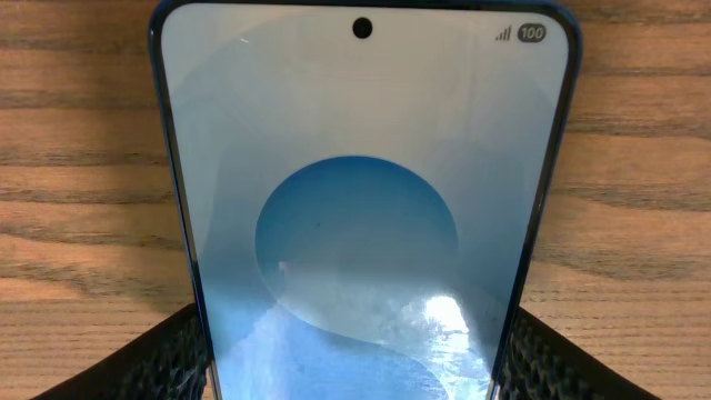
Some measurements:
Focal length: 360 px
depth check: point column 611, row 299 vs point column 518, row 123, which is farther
Point column 611, row 299.
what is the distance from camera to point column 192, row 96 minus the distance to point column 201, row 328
-2.3 cm.
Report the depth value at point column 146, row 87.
7.3 cm.
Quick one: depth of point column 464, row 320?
8.3 cm.
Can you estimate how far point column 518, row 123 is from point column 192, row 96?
5.8 cm.
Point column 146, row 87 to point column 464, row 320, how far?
8.5 cm.
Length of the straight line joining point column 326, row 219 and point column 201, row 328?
4.4 cm.
